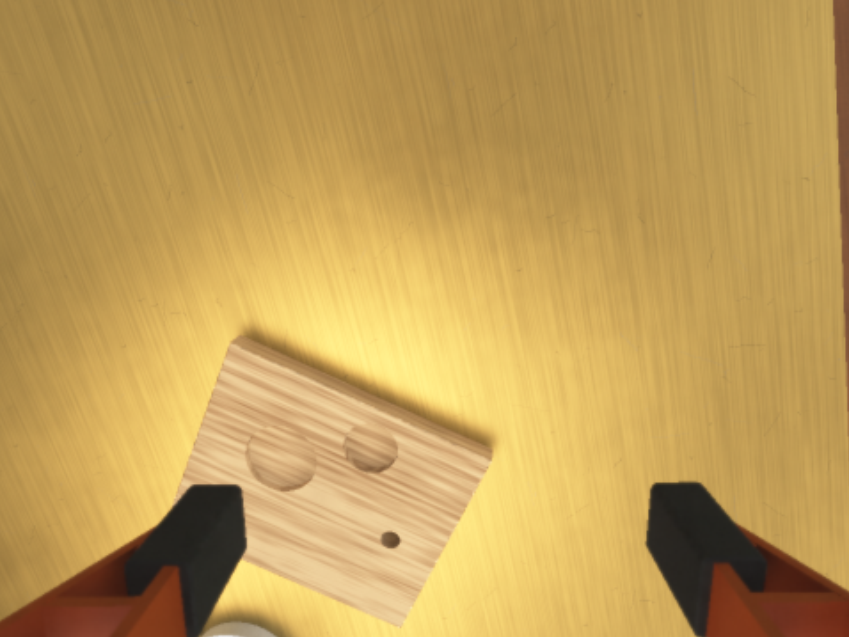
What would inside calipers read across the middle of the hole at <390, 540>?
8mm
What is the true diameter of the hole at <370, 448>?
22mm
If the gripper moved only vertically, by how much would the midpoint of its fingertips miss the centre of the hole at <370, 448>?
61mm
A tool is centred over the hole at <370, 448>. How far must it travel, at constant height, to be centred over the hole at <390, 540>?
43mm
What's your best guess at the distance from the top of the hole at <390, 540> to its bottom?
9mm
